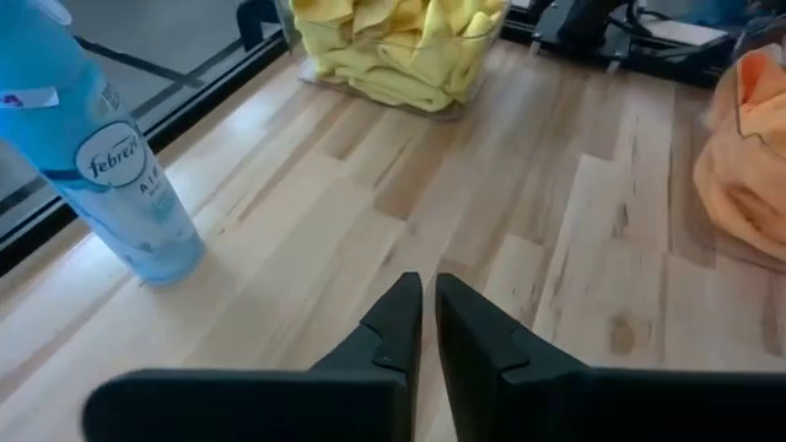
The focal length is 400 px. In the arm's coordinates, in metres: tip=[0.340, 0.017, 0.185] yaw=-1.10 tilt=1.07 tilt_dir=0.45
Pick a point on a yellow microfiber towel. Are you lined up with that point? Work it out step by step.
Yellow microfiber towel: pixel (383, 84)
Spot straight below the gripper: below the picture
Offset right in the picture ≈ -0.020 m
Offset up in the picture ≈ 0.374 m
Picture right, in the arm's axes = (cos(yaw), sin(yaw)) = (cos(-1.10), sin(-1.10)) = (0.454, -0.891)
Picture up, in the arm's axes = (-sin(yaw), cos(yaw)) = (0.891, 0.454)
Move = offset right × picture right + offset up × picture up = -0.020 × (0.454, -0.891) + 0.374 × (0.891, 0.454) = (0.324, 0.188) m
New position = tip + move = (0.340, 0.017) + (0.324, 0.188) = (0.664, 0.205) m
Distance to move = √(0.324² + 0.188²) = 0.375 m
Lined up (within 0.02 m)? 0.375 ≥ 0.02, so no
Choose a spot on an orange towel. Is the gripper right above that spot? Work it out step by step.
Orange towel: pixel (741, 165)
Spot straight below the gripper: below the picture
Offset right in the picture ≈ 0.283 m
Offset up in the picture ≈ 0.197 m
Picture right, in the arm's axes = (cos(yaw), sin(yaw)) = (cos(-1.10), sin(-1.10)) = (0.454, -0.891)
Picture up, in the arm's axes = (-sin(yaw), cos(yaw)) = (0.891, 0.454)
Move = offset right × picture right + offset up × picture up = 0.283 × (0.454, -0.891) + 0.197 × (0.891, 0.454) = (0.304, -0.163) m
New position = tip + move = (0.340, 0.017) + (0.304, -0.163) = (0.644, -0.146) m
Distance to move = √(0.304² + (-0.163)²) = 0.345 m
Lined up (within 0.02 m)? 0.345 ≥ 0.02, so no
